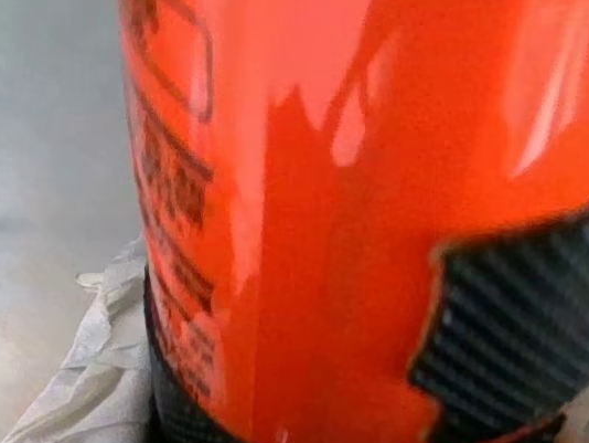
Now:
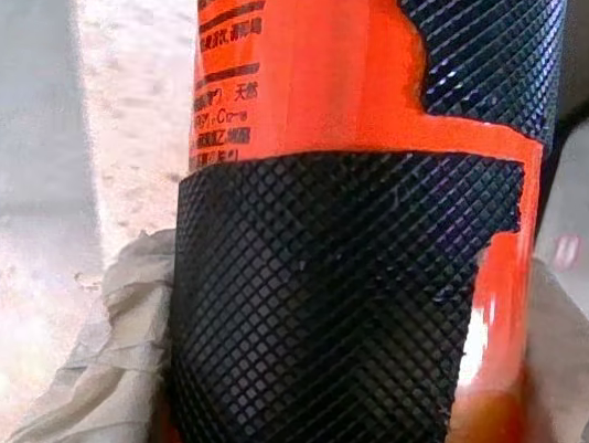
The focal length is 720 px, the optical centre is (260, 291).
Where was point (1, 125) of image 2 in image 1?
[46, 118]
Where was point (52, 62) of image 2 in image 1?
[100, 69]
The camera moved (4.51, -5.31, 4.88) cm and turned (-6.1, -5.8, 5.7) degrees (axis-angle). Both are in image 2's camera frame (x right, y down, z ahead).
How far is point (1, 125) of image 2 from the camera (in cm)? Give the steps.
In image 1: (46, 118)
Lens distortion: small
Without the rotation = (46, 118) rotated by (6.1, 5.8, -5.7) degrees = (98, 59)
Parallax in x = 98 - 1 = 97 px
Pixels from centre = 98 - 260 = -162 px
Depth = (focal length × move right - pixels from centre × move ahead) / parallax = (720 × 4.51 - (-162) × 4.88) / 97 = (3247.2 - (-790.56)) / 97 = 4037.76 / 97 = 41.6 cm
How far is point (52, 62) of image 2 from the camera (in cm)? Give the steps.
In image 1: (100, 69)
Lens distortion: small
Without the rotation = (100, 69) rotated by (6.1, 5.8, -5.7) degrees = (145, 1)
Parallax in x = 145 - 52 = 93 px
Pixels from centre = 145 - 260 = -115 px
Depth = (focal length × move right - pixels from centre × move ahead) / parallax = (720 × 4.51 - (-115) × 4.88) / 93 = (3247.2 - (-561.2)) / 93 = 3808.4 / 93 = 41.0 cm
